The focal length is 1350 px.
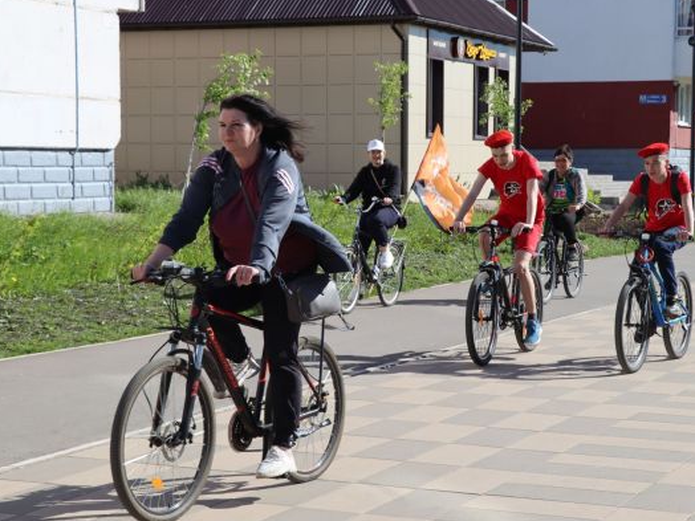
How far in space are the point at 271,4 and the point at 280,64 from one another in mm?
1399

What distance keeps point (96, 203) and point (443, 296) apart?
9257mm

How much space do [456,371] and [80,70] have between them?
13.8 m

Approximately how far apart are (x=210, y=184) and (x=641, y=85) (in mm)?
41152

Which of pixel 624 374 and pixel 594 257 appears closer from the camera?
pixel 624 374

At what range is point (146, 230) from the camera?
16.3m

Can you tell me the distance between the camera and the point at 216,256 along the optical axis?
6.03 m

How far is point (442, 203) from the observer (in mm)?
17088

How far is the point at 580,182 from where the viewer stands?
15.6 m

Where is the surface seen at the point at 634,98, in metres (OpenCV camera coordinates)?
(9.68, -5.46, 45.38)

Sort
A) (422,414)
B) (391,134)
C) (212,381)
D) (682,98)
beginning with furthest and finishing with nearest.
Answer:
1. (682,98)
2. (391,134)
3. (422,414)
4. (212,381)

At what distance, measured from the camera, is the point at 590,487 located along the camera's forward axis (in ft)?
20.4

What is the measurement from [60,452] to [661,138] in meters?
40.0

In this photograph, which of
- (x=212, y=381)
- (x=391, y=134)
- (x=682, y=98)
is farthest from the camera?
(x=682, y=98)

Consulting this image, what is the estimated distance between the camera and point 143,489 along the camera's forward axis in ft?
18.3

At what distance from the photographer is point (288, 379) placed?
6084 millimetres

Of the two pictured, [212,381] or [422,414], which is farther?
[422,414]

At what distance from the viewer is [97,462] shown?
22.4 feet

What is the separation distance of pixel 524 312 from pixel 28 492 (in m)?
5.53

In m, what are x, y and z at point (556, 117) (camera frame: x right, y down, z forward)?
(7.15, -4.91, 46.17)

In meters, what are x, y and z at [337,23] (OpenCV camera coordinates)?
(-0.23, -5.46, 31.14)

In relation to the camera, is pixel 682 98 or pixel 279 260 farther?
pixel 682 98

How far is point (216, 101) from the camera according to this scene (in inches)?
1033
